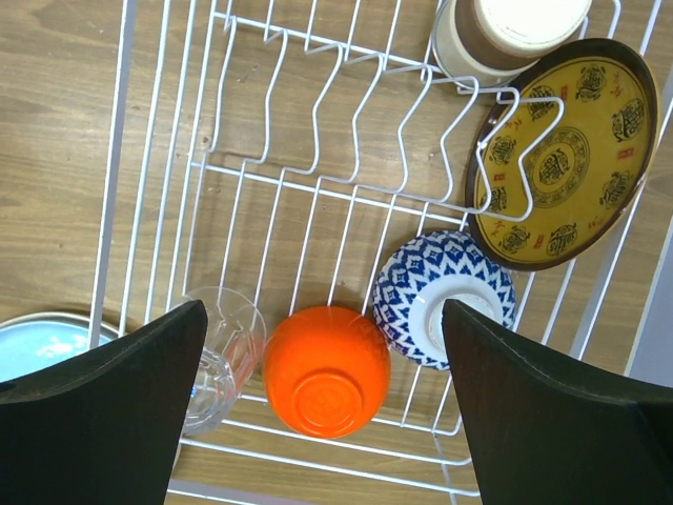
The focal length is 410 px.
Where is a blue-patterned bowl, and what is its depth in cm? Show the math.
Location: (437, 267)
Edge pixels: (384, 334), (492, 262)
Span in pixels = √((492 − 384)² + (334 − 262)²) = 130 px
Physical span ≈ 9.8 cm
Depth = focal length × physical span ÷ span in pixels = 410 × 9.8 ÷ 130 = 30.9 cm
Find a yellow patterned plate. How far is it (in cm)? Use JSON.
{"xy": [585, 170], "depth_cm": 25.3}
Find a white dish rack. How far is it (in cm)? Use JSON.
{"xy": [309, 183], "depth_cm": 35.0}
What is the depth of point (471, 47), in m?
0.254
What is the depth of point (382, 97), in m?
0.336
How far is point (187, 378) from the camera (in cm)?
13.1
